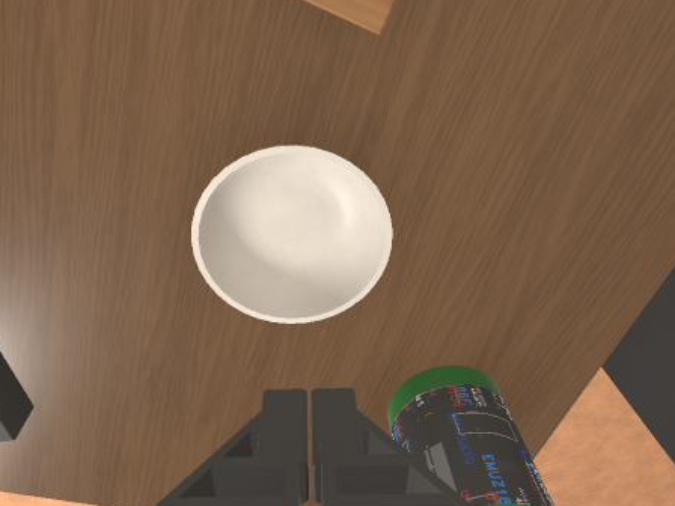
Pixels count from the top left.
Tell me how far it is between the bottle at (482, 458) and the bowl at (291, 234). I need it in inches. 5.4
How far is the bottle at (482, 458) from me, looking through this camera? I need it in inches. 9.8
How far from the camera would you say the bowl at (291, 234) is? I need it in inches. 9.9
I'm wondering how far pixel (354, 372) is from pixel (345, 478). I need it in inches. 8.4
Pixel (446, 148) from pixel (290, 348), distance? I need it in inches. 5.3
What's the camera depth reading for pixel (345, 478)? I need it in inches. 3.6
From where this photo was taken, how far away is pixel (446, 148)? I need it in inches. 9.4
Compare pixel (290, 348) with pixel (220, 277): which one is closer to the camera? pixel (220, 277)
